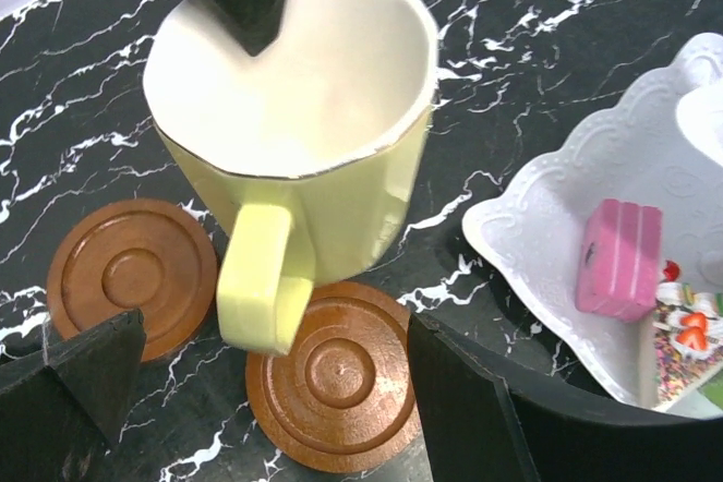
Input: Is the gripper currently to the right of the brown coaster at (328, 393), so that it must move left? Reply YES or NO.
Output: NO.
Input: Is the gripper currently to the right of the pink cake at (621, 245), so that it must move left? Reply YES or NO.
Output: NO.
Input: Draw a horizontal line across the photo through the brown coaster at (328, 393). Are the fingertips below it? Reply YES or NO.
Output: NO.
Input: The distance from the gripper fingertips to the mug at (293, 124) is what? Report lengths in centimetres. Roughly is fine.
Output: 8 cm.
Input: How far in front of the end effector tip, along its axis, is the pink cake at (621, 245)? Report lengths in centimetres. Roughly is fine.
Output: 10 cm.
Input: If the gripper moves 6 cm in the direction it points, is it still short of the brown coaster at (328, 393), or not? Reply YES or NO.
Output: NO.
